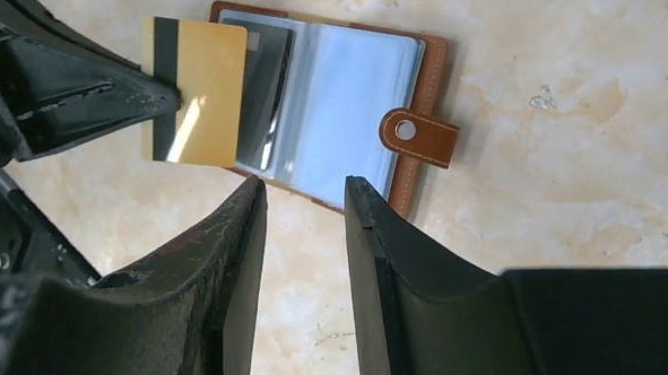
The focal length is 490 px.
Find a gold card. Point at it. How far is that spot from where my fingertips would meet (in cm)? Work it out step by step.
Where the fingertips would meet: at (307, 184), depth ≈ 14.9 cm
Gold card: at (194, 51), depth ≈ 25.8 cm
Forward = object depth − fingertip depth = 25.8 − 14.9 = 10.9 cm
Right of the fingertips ≈ -6.2 cm
Down from the fingertips ≈ -5.5 cm
Total distance = √(forward² + right² + down²) = √(10.9² + (-6.2)² + (-5.5)²) = 13.7 cm
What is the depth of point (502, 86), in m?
0.24
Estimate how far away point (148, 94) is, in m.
0.26
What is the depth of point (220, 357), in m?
0.07
